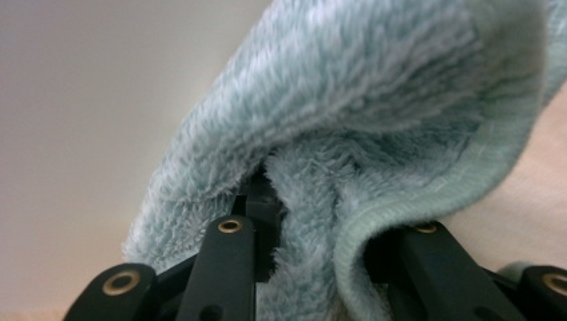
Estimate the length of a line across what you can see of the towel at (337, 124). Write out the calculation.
True size ≈ 6.8 cm
Opposite edges: (231, 61), (469, 204)
Apparent size = sqrt((469 - 231)^2 + (204 - 61)^2) = 278 px
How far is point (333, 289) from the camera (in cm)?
7.7
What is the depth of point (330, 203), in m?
0.079
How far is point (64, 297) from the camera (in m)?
0.183
